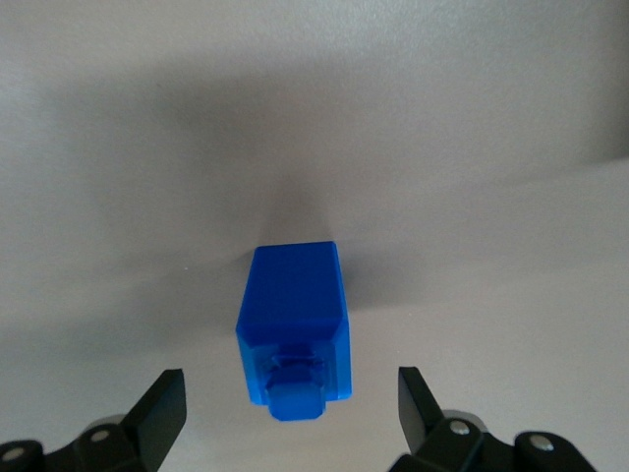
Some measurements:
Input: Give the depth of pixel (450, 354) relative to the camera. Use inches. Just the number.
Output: 9.8
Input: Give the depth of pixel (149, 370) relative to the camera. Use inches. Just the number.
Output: 9.7
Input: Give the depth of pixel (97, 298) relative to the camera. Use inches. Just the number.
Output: 8.7
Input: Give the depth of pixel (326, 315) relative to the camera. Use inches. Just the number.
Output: 6.0
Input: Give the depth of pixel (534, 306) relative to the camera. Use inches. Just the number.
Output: 9.2
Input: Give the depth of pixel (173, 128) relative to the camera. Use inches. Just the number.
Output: 7.1
